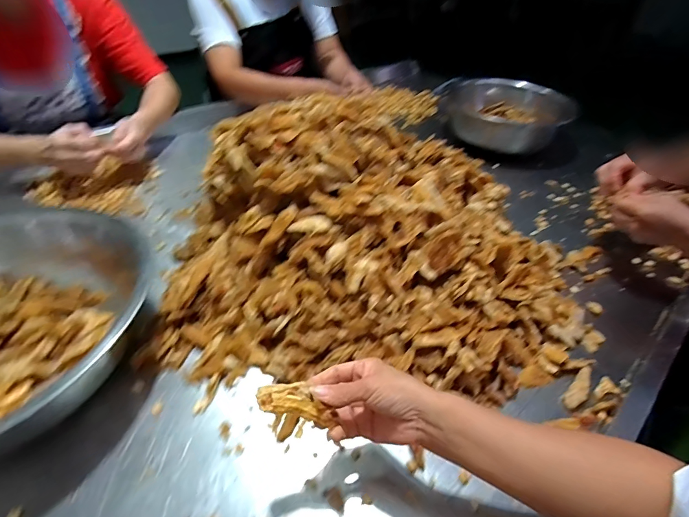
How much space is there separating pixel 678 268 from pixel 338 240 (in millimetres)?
529

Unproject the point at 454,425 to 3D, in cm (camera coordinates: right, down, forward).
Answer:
(8.8, 13.2, 29.9)

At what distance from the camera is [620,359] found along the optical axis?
0.578 metres

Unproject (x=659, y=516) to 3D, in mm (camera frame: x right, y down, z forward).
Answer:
(212, 173, 239)

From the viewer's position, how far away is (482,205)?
628 millimetres

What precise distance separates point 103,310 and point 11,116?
540 mm

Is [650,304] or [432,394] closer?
[432,394]

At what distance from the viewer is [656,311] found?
0.512m

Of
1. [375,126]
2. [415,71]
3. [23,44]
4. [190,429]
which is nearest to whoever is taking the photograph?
[190,429]

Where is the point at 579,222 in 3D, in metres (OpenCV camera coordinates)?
(0.435, -0.067, 0.672)

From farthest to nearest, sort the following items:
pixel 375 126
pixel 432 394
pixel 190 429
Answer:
pixel 375 126
pixel 190 429
pixel 432 394

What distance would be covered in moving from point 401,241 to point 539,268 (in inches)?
8.48

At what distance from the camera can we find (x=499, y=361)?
1.451 ft

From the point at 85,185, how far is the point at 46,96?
0.244m

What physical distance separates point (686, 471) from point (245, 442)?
373 mm

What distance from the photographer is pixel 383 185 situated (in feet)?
1.764

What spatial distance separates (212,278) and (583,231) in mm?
612

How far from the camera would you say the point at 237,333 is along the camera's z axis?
0.482m

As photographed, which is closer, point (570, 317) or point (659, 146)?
point (570, 317)

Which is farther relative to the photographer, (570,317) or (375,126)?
(375,126)

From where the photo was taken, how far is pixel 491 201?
2.131 ft

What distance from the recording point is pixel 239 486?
1.249ft

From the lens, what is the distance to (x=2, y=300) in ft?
1.641
